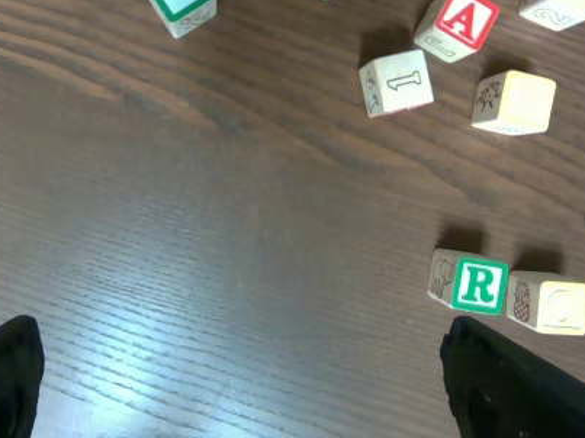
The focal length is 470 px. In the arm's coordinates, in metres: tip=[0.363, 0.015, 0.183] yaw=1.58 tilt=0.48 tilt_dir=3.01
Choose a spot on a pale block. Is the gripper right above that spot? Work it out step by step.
Pale block: at (395, 74)
Going straight down, the gripper lands at: (213, 239)
Gap right in the image ≈ 0.098 m
Gap up in the image ≈ 0.095 m
Image right, in the arm's axes = (cos(yaw), sin(yaw)) = (cos(1.58), sin(1.58)) = (-0.009, 1.000)
Image up, in the arm's axes = (-sin(yaw), cos(yaw)) = (-1.000, -0.009)
Move = gap right × image right + gap up × image up = 0.098 × (-0.009, 1.000) + 0.095 × (-1.000, -0.009) = (-0.096, 0.097) m
Target = tip + move = (0.363, 0.015) + (-0.096, 0.097) = (0.267, 0.112) m
Distance to move = √((-0.096)² + 0.097²) = 0.136 m
Lined up (within 0.02 m)? 0.136 ≥ 0.02, so no
